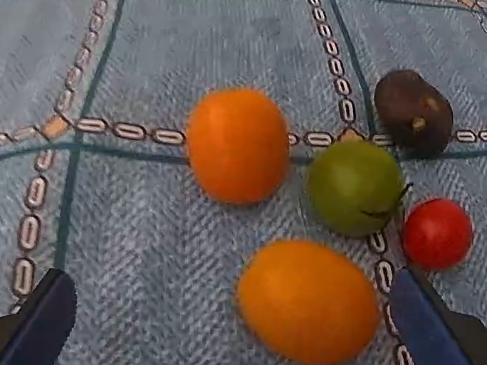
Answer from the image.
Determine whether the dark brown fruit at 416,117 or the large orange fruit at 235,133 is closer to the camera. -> The large orange fruit is nearer.
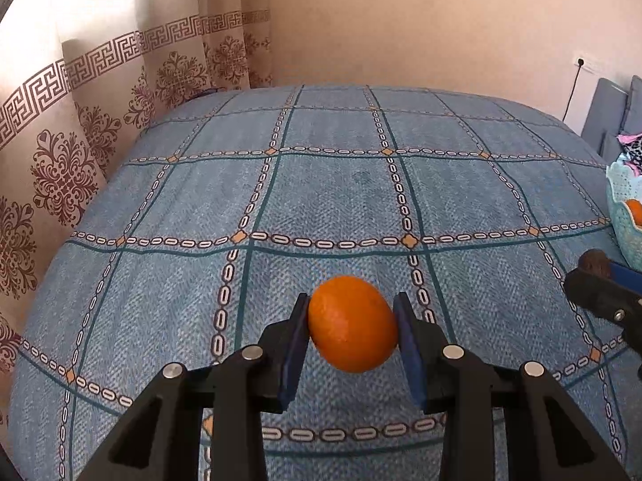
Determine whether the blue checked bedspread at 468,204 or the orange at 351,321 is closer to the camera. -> The orange is nearer.
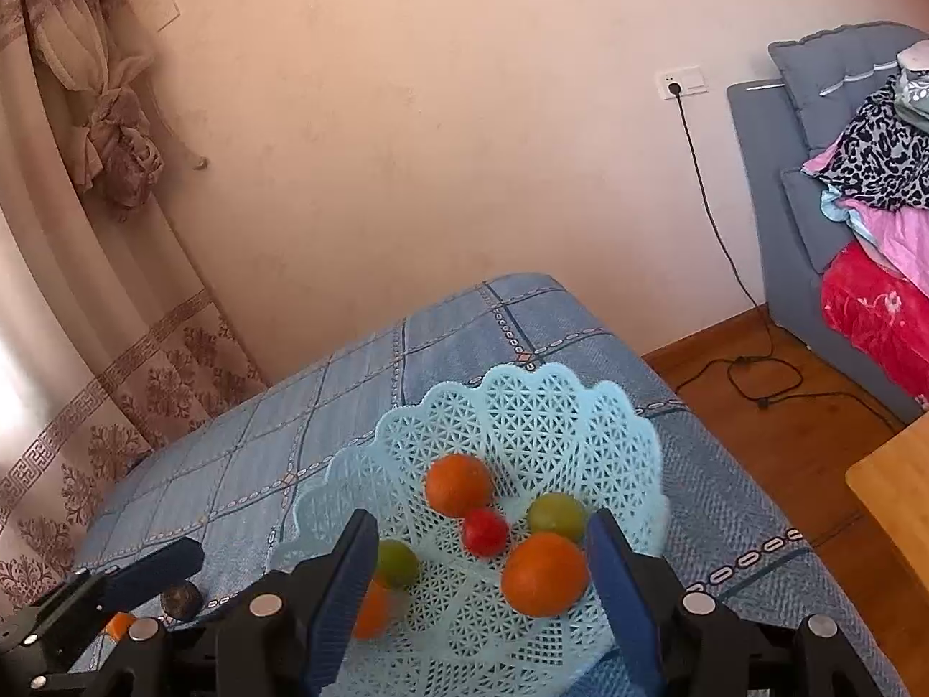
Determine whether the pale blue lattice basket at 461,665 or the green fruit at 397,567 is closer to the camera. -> The pale blue lattice basket is nearer.
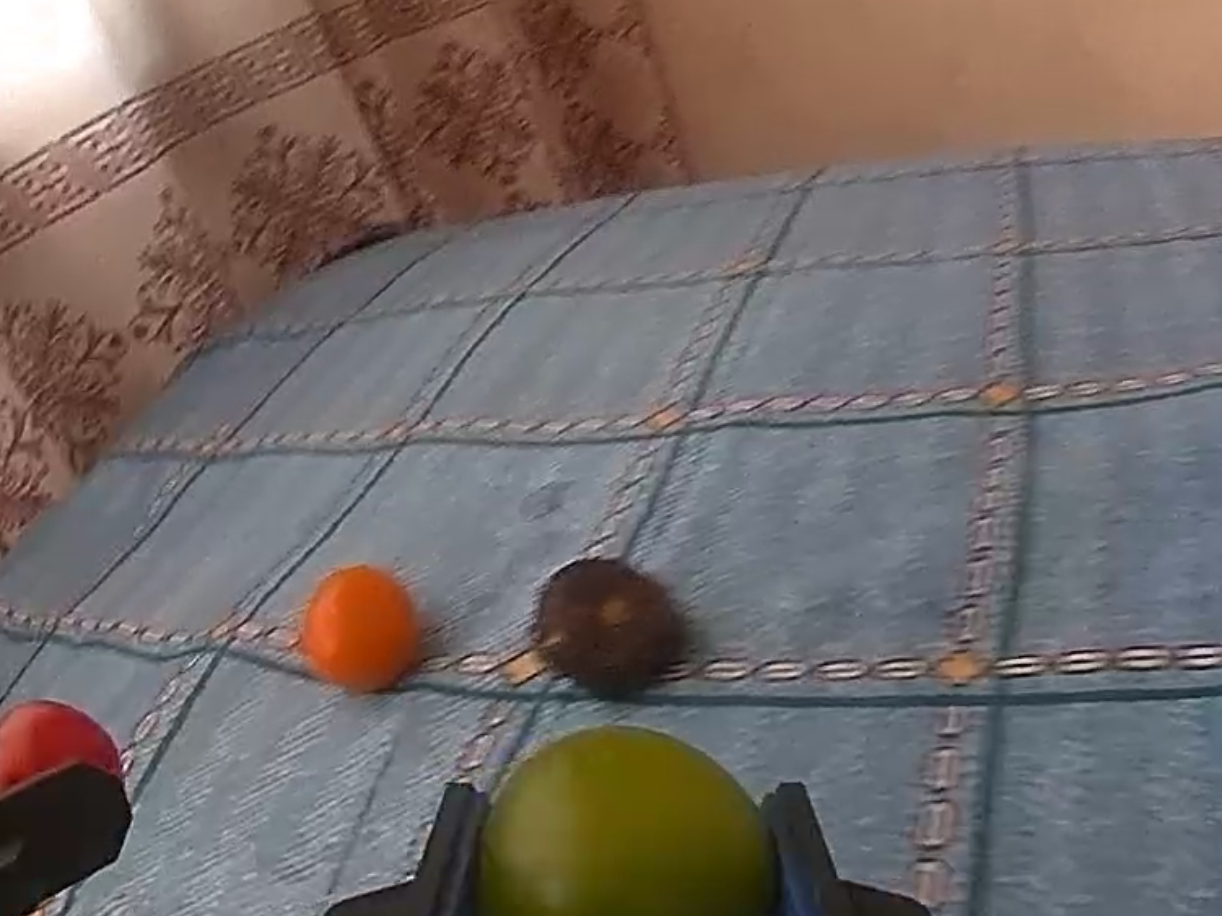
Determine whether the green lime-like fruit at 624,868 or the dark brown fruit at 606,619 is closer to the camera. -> The green lime-like fruit is nearer.
